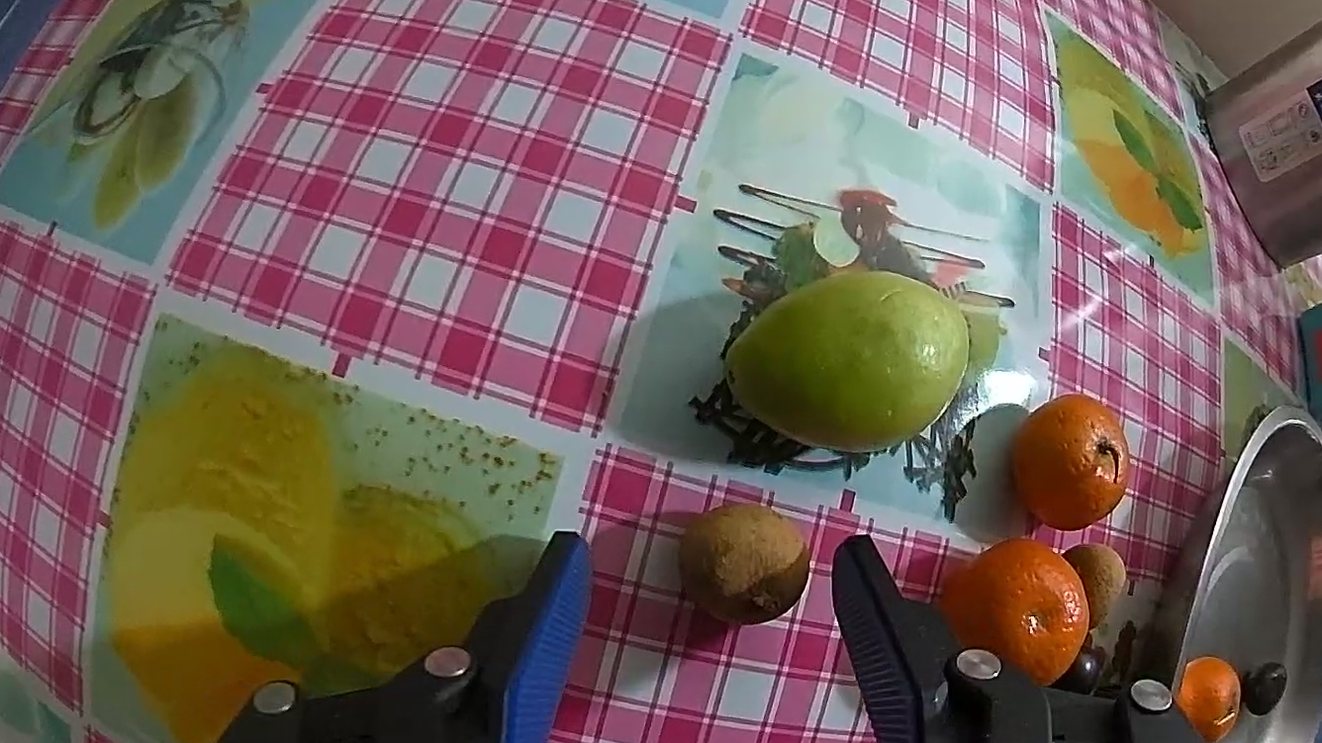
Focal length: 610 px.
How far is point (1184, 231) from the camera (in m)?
0.213
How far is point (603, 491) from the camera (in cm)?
13.2
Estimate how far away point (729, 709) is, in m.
0.129
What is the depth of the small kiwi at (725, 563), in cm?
12.3
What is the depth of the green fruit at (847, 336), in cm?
12.6
